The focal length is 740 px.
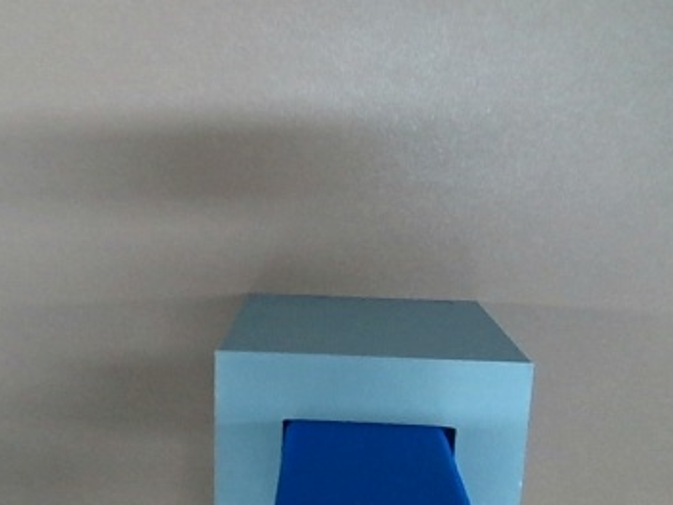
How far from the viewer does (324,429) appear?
0.21 meters

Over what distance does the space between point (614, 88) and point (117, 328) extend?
210 millimetres

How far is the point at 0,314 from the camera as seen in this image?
28.9 cm

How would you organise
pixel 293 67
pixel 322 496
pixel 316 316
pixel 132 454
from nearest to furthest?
1. pixel 322 496
2. pixel 316 316
3. pixel 293 67
4. pixel 132 454

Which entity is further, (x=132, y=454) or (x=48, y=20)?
(x=132, y=454)

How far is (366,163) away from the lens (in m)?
0.28

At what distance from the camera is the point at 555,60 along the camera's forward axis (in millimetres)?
279

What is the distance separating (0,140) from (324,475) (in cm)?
18.7

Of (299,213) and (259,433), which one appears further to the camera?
(299,213)

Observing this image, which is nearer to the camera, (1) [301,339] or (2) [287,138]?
(1) [301,339]

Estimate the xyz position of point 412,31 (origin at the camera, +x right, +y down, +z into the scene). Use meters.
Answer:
(0.027, -0.080, 0.277)

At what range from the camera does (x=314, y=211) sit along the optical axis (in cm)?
28.5

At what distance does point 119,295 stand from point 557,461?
189mm

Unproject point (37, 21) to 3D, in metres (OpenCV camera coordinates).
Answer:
(-0.113, -0.087, 0.273)

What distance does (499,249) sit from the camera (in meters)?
0.29

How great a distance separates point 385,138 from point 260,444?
4.95 inches

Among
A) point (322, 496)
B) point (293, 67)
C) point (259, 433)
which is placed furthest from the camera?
point (293, 67)

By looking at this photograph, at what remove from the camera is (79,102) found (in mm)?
278

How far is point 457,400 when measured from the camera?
0.22 m

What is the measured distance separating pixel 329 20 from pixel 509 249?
0.11 meters

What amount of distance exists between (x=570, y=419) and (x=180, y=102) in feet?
0.65

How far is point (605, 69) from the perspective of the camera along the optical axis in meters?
0.28

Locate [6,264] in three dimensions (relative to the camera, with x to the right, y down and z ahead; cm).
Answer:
(-13.3, 0.5, 28.6)
